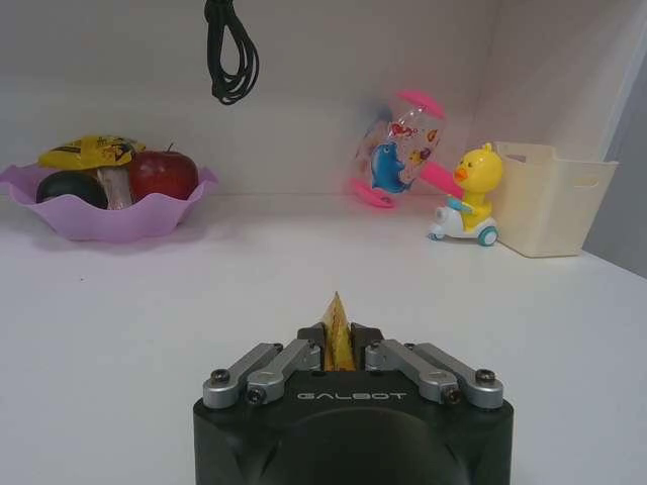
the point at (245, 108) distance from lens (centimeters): 55.7
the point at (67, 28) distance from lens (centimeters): 45.8
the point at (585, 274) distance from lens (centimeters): 44.8
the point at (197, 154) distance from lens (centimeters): 56.1
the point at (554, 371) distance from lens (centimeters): 28.2
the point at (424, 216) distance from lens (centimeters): 58.7
